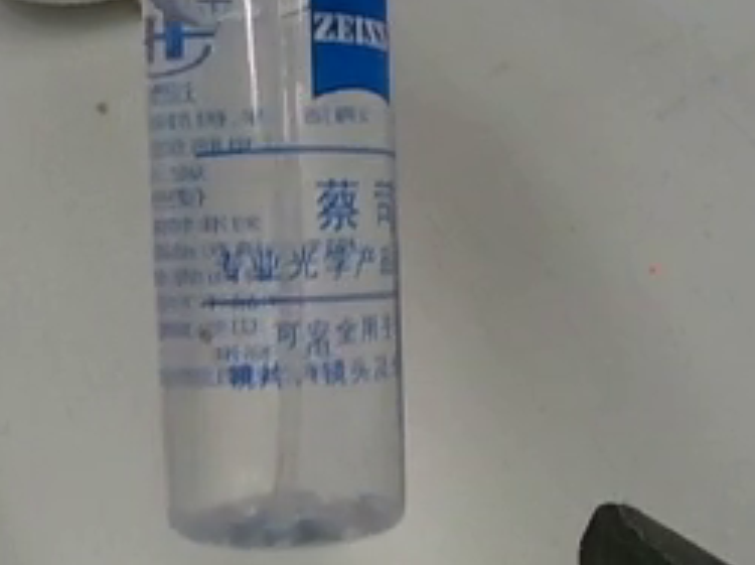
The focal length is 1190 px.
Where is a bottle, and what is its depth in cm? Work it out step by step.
Location: (270, 49)
Edges: (151, 171), (393, 163)
Apparent size = sqrt((393 - 151)^2 + (171 - 163)^2) = 242 px
Physical size ≈ 3.0 cm
Depth = focal length * physical size / apparent size = 1190 * 3.0 / 242 = 14.8 cm
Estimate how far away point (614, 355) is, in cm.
35.4
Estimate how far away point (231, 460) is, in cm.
14.9
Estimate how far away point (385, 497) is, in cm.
15.4
